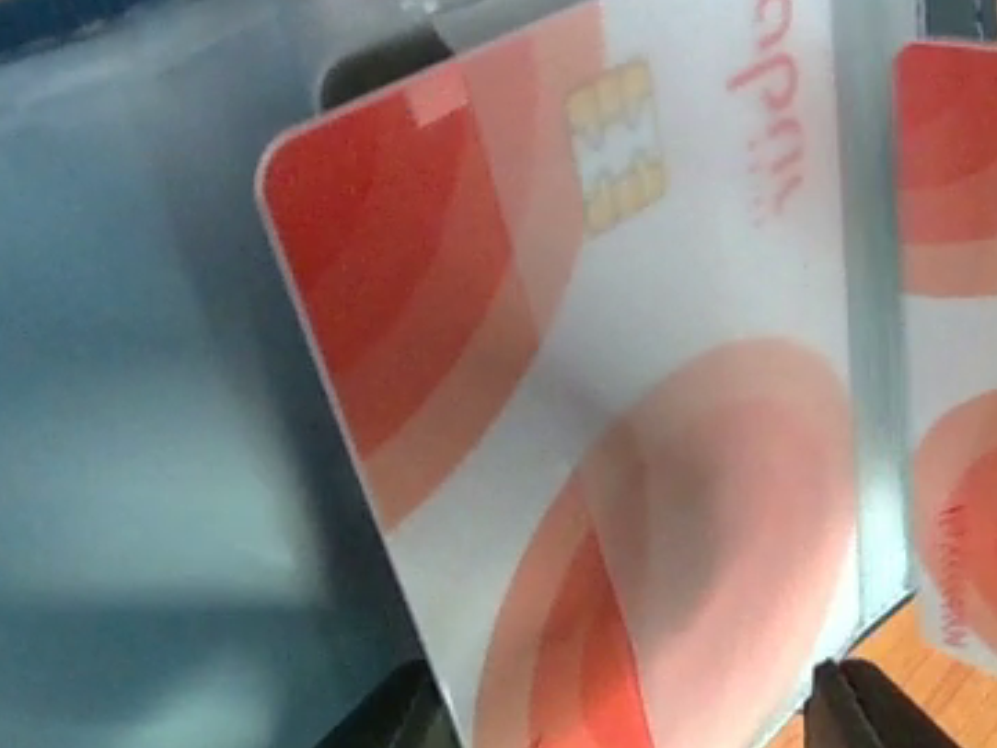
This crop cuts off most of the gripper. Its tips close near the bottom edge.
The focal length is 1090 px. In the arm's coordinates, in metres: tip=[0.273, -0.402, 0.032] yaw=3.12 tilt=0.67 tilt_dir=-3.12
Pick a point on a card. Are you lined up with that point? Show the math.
Card: at (562, 247)
Where the gripper would land if lowered straight down: (611, 707)
Offset right in the image ≈ -0.004 m
Offset up in the image ≈ 0.044 m
Image right, in the arm's axes = (cos(yaw), sin(yaw)) = (cos(3.12), sin(3.12)) = (-1.000, 0.022)
Image up, in the arm's axes = (-sin(yaw), cos(yaw)) = (-0.022, -1.000)
Move = offset right · image right + offset up · image up = -0.004 · (-1.000, 0.022) + 0.044 · (-0.022, -1.000) = (0.003, -0.044) m
Target = tip + move = (0.273, -0.402) + (0.003, -0.044) = (0.276, -0.446) m
Distance to move = √(0.003² + (-0.044)²) = 0.044 m
Lined up (within 0.02 m)? 0.044 ≥ 0.02, so no
